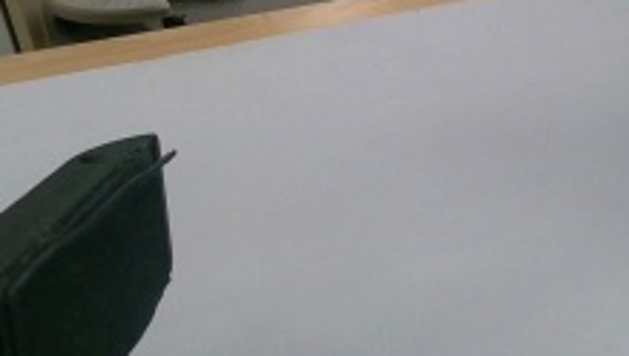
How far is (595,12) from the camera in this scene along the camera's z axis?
444 mm

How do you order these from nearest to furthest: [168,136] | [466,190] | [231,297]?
[231,297], [466,190], [168,136]

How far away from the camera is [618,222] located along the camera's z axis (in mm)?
256

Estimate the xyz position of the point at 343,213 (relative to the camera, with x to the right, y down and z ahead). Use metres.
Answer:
(0.013, 0.015, 0.272)

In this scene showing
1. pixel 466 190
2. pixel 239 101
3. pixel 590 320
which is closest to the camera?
pixel 590 320

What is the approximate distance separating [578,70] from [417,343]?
0.775 ft

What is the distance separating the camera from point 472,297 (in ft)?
0.751

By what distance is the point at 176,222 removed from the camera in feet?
0.899

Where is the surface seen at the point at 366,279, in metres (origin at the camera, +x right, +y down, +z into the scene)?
(0.020, 0.038, 0.240)

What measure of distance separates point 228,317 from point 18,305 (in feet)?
0.557

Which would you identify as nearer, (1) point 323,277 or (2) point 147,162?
(2) point 147,162

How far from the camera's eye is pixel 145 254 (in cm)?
8.8

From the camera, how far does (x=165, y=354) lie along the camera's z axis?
0.716 ft

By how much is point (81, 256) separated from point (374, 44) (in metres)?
0.360

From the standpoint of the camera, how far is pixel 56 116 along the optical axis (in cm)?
35.1

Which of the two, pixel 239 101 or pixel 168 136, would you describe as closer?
pixel 168 136

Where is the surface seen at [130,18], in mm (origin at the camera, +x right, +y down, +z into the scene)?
(-540, -476, 1871)

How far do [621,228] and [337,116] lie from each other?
15.5cm

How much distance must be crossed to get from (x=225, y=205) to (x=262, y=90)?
10.6cm

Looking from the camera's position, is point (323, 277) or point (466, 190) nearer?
point (323, 277)

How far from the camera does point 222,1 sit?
2.105 m

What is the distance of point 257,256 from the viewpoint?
25.3cm

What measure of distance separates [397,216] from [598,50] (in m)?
0.221
